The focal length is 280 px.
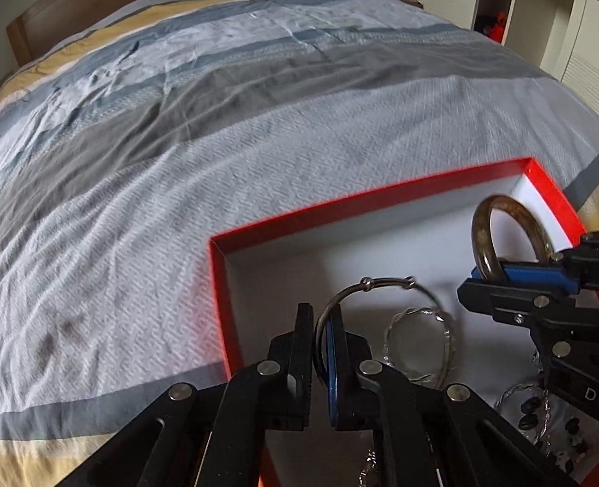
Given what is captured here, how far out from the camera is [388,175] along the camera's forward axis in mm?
179

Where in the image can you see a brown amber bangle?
(483, 225)

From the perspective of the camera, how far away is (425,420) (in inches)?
2.40

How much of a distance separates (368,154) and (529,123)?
8.31 inches

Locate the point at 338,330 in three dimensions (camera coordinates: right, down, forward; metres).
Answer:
(0.014, 0.031, 0.098)

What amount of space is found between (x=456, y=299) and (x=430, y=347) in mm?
31

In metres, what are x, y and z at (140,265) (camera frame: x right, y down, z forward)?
(-0.102, 0.014, 0.161)

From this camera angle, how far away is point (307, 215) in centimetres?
12.9

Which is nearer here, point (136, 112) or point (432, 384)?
point (432, 384)

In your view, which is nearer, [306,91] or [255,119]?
[255,119]

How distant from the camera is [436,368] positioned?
0.386 feet

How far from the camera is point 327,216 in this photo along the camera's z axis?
0.436 feet

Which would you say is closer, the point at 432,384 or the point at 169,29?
the point at 432,384

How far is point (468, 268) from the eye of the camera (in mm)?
141

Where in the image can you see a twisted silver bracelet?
[442, 321]

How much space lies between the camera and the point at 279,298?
0.14 meters

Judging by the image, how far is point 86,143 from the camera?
0.26m

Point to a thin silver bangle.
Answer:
(386, 282)

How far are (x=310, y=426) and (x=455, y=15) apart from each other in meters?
1.71

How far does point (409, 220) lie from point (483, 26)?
64.09 inches
